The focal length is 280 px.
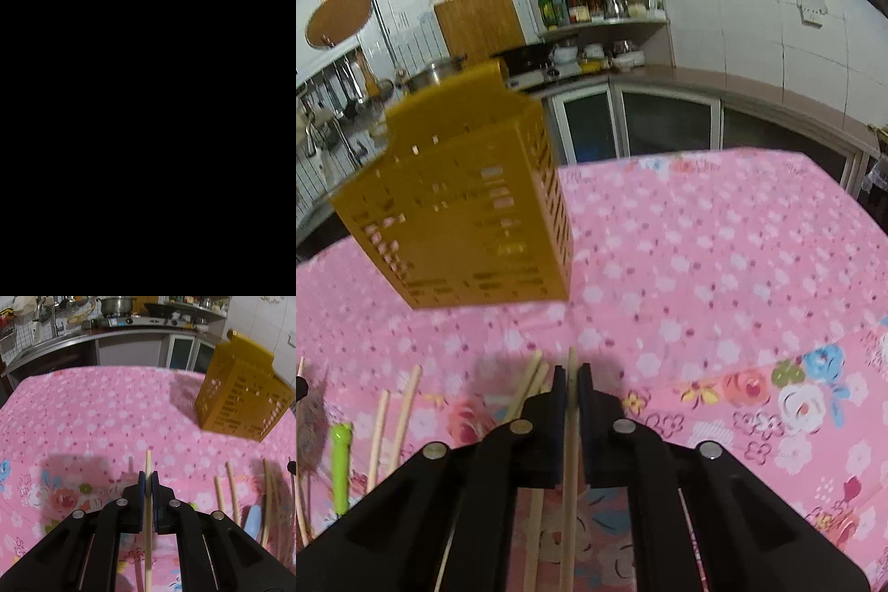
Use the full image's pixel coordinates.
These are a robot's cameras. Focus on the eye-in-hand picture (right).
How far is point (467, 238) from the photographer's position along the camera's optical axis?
160mm

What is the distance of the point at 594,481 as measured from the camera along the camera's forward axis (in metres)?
0.066

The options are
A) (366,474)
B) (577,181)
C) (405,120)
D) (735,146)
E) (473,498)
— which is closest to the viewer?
(473,498)

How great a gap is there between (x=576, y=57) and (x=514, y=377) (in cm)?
172.7

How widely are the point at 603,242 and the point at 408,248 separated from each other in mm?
156

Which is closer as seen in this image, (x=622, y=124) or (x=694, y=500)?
(x=694, y=500)

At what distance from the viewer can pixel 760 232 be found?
0.225 metres

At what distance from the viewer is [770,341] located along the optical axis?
15.9cm

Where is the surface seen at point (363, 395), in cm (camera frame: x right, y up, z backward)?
(-19.0, -8.4, -16.6)

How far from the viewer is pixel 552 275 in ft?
0.612

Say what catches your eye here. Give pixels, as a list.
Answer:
- green-handled utensil (341, 460)

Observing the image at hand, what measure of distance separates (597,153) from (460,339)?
126.7 centimetres

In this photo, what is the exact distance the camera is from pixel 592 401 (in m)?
0.095

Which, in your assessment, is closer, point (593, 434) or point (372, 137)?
point (593, 434)

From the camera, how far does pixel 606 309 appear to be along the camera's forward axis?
193 mm

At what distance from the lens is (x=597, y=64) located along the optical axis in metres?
1.083

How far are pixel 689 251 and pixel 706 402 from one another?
4.83 inches

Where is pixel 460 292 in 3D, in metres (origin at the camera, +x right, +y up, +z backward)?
(-0.101, 0.003, -0.200)
